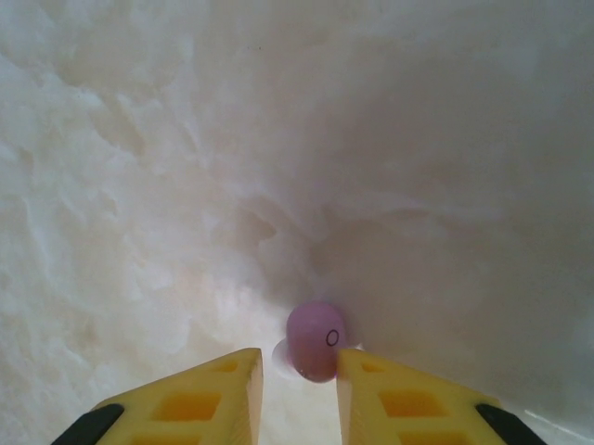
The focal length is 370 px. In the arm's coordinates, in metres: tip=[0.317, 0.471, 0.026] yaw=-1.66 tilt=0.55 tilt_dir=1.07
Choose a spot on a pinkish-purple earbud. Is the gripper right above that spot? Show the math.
Pinkish-purple earbud: pixel (316, 338)
Spot straight below the gripper: (302, 361)
Gap right in the picture ≈ 0.003 m
Gap up in the picture ≈ 0.006 m
Picture right, in the arm's axes = (cos(yaw), sin(yaw)) = (cos(-1.66), sin(-1.66)) = (-0.089, -0.996)
Picture up, in the arm's axes = (-sin(yaw), cos(yaw)) = (0.996, -0.089)
Move = gap right × picture right + gap up × picture up = 0.003 × (-0.089, -0.996) + 0.006 × (0.996, -0.089) = (0.006, -0.004) m
New position = tip + move = (0.317, 0.471) + (0.006, -0.004) = (0.323, 0.467) m
Distance to move = √(0.006² + (-0.004)²) = 0.007 m
Lined up (within 0.02 m)? 0.007 < 0.02, so yes
